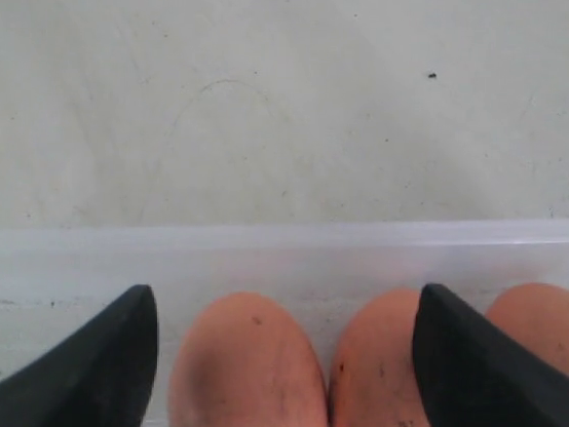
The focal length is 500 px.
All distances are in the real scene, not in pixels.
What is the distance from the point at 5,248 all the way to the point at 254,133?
9.9cm

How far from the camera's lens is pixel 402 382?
12.1 cm

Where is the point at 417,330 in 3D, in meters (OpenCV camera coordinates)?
(0.031, 0.027, 0.121)

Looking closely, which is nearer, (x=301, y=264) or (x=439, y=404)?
(x=439, y=404)

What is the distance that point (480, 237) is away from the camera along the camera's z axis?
179mm

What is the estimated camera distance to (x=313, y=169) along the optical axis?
192mm

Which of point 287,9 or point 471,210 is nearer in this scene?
point 471,210

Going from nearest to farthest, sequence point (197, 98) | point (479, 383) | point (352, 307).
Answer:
point (479, 383)
point (352, 307)
point (197, 98)

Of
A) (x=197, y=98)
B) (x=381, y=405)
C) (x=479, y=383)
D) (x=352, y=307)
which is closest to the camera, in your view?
(x=479, y=383)

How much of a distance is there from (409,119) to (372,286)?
6.9 centimetres

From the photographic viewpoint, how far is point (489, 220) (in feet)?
0.594

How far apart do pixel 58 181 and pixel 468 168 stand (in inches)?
6.13

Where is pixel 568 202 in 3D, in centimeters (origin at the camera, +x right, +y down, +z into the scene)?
(10.2, -0.4, 18.2)

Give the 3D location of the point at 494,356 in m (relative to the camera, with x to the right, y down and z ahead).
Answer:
(0.036, 0.024, 0.087)

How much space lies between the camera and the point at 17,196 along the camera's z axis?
19.3 cm

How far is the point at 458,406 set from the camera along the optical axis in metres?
0.098

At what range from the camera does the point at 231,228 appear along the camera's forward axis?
7.25 inches

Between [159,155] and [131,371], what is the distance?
0.109 m

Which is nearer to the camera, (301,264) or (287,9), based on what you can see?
(301,264)

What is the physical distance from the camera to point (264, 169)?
193 mm

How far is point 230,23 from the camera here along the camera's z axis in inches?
8.67

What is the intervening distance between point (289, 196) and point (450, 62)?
0.293ft

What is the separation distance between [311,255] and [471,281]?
55 mm
